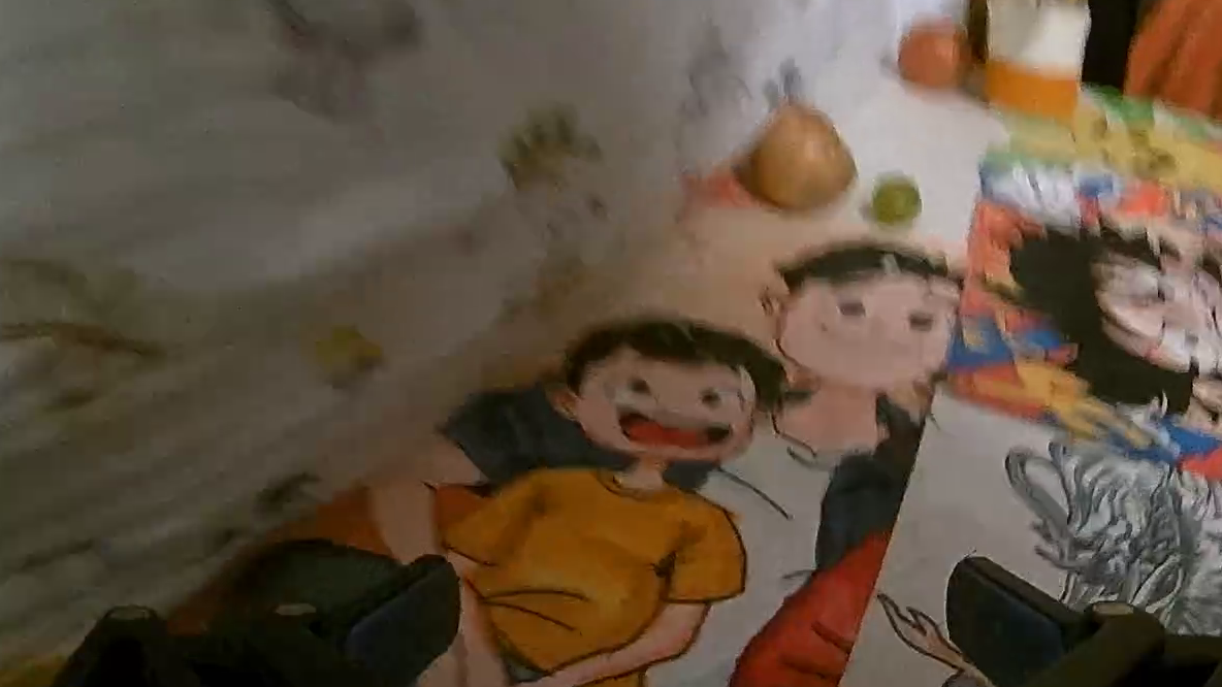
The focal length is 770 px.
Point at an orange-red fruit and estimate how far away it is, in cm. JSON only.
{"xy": [934, 53], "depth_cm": 56.4}
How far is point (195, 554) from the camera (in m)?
0.139
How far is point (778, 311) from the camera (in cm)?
30.0
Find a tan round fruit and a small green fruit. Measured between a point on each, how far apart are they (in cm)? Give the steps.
Tan round fruit: pixel (795, 159), depth: about 35.2 cm
Small green fruit: pixel (898, 200), depth: about 36.0 cm
Gap in the image plane: about 5.5 cm
Depth gap = 36.0 - 35.2 = 0.8 cm
Straight-line distance = sqrt(gap in the image plane^2 + depth gap^2) = sqrt(5.5^2 + 0.8^2) = 5.6 cm
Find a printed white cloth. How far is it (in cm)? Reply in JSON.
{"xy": [284, 25], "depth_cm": 11.9}
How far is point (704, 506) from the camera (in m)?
0.211
